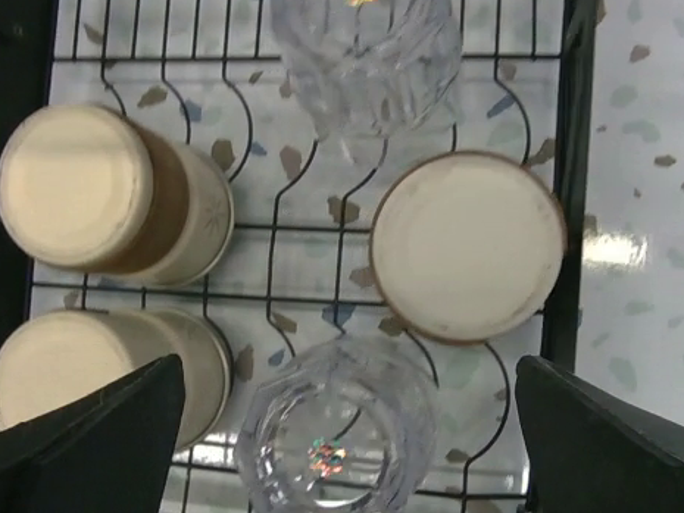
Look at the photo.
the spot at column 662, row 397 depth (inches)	11.1
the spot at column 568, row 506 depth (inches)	4.3
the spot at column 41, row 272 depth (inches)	13.7
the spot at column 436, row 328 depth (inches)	7.8
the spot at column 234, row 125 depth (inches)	13.3
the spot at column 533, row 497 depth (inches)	10.8
